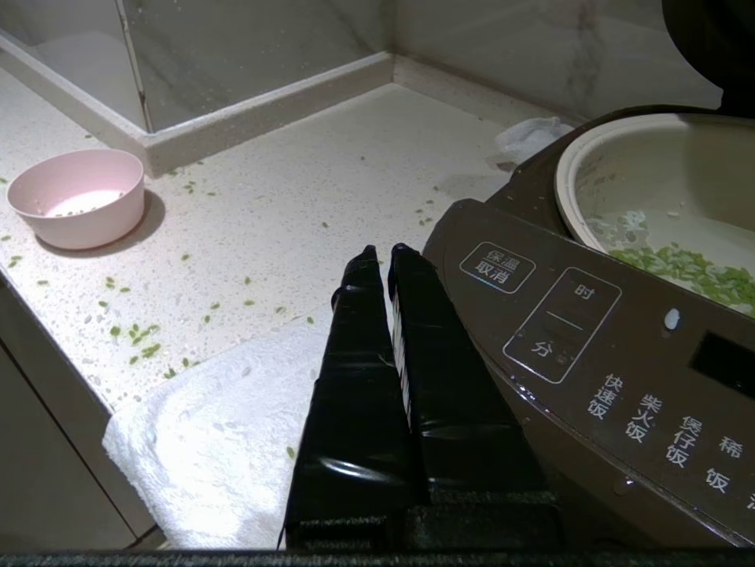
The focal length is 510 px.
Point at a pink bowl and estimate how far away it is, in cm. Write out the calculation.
Location: (75, 195)
Opposite edges: (14, 209), (143, 190)
Apparent size = sqrt((143 - 14)^2 + (209 - 190)^2) = 130 px
True size ≈ 11.8 cm
Depth = focal length * true size / apparent size = 510 * 11.8 / 130 = 46.3 cm
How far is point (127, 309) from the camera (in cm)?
37.7
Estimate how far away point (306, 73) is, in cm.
61.6
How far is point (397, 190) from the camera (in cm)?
47.7
